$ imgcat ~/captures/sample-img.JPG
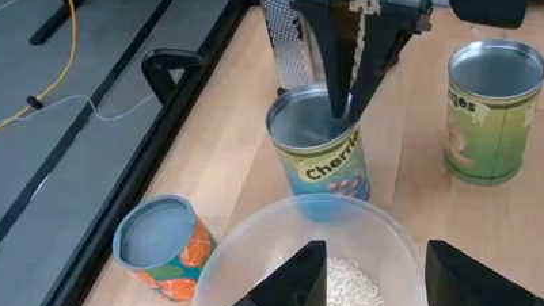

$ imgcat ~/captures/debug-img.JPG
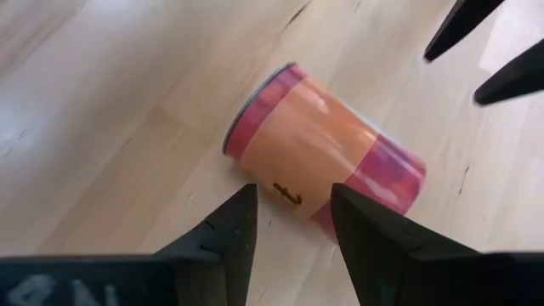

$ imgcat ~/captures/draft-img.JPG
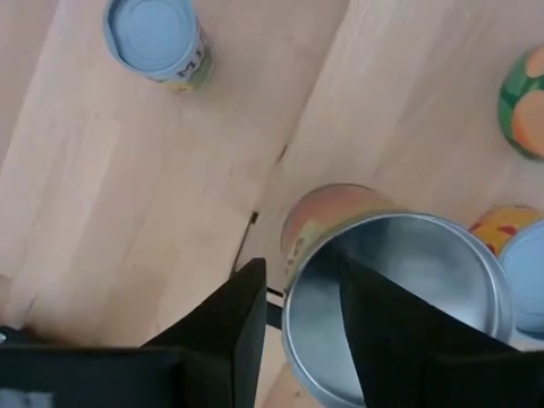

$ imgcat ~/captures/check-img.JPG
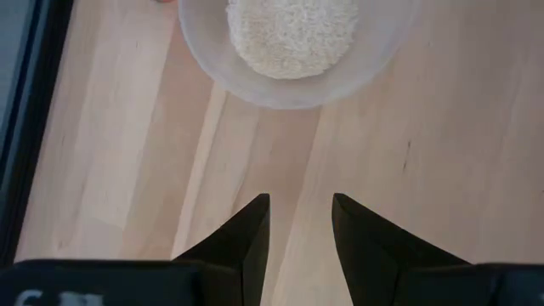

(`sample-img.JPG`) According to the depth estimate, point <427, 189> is 0.36m from the camera.
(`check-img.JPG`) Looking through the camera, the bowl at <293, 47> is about 0.21m away.
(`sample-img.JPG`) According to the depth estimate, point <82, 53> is 2.51m from the camera.
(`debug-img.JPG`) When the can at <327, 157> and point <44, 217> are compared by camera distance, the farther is point <44, 217>.
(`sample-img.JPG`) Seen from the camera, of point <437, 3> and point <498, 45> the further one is point <498, 45>.
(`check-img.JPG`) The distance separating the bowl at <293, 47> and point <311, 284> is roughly 0.19m.
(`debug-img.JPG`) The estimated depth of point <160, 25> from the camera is 0.21m.
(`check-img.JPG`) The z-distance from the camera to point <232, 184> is 0.23m.
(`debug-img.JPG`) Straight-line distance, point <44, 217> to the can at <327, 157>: 0.17m.
